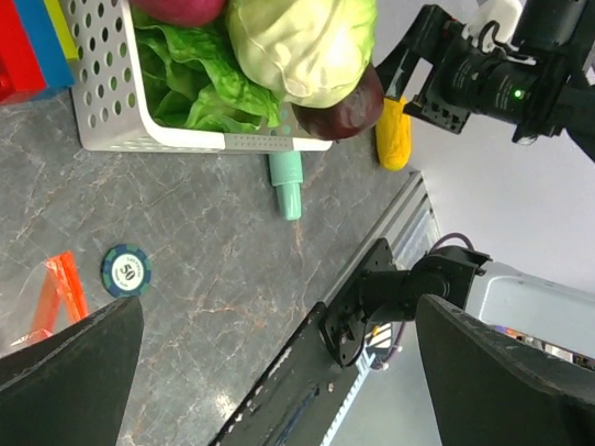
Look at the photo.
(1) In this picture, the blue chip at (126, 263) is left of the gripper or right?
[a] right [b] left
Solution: b
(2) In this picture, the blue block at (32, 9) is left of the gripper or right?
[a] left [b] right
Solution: a
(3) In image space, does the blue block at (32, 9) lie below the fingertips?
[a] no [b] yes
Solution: a
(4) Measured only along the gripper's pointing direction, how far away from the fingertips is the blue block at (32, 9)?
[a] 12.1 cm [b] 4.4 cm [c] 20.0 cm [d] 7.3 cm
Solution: c
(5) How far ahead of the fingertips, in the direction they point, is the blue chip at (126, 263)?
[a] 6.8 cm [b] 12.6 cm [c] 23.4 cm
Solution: b
